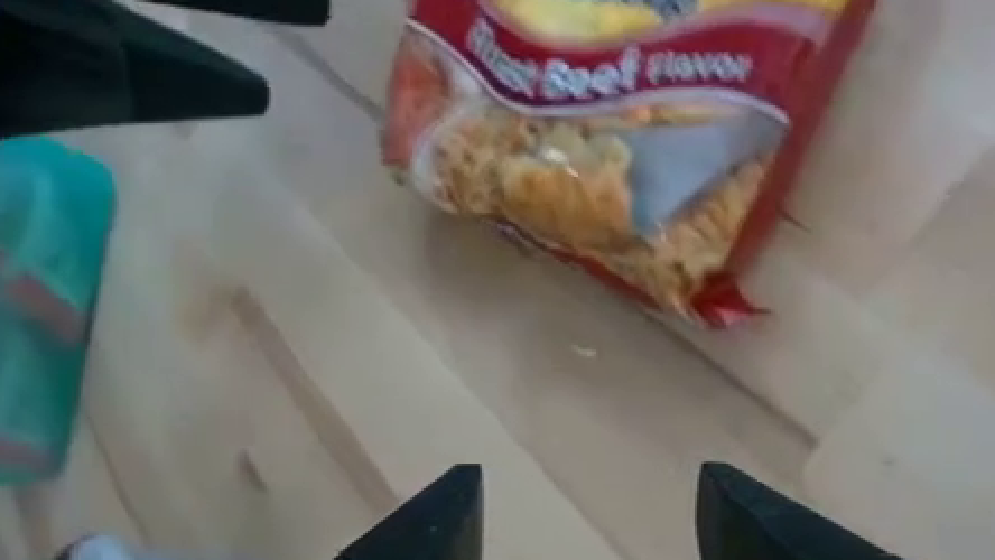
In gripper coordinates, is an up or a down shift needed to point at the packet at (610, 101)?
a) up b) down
a

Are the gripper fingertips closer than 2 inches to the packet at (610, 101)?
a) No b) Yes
a

